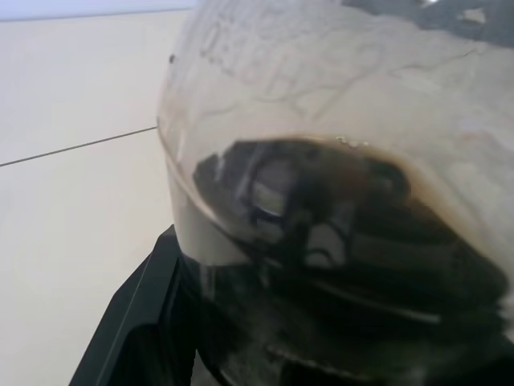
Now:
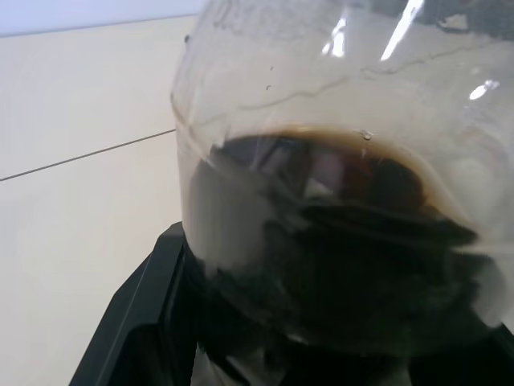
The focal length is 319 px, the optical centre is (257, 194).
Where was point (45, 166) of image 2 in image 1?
[41, 157]
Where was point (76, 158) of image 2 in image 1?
[73, 149]
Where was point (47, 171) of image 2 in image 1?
[43, 162]
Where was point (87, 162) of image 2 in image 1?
[83, 155]
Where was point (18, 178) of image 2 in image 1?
[13, 168]
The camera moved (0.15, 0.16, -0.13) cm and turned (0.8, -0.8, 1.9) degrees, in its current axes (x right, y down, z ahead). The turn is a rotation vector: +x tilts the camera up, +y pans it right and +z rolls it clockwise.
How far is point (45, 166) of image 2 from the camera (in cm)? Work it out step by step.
Same point in image 1: (41, 157)
Lens distortion: small
Without the rotation = (41, 157) rotated by (-0.8, 0.8, -1.9) degrees = (47, 169)
Shift in y = 169 - 166 = 3 px, too small to triangulate
Depth: about 19.9 cm
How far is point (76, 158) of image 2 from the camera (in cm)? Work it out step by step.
Same point in image 1: (73, 149)
Lens distortion: small
Without the rotation = (73, 149) rotated by (-0.8, 0.8, -1.9) degrees = (78, 160)
Shift in x = 78 - 76 = 2 px, too small to triangulate
Depth: about 20.6 cm
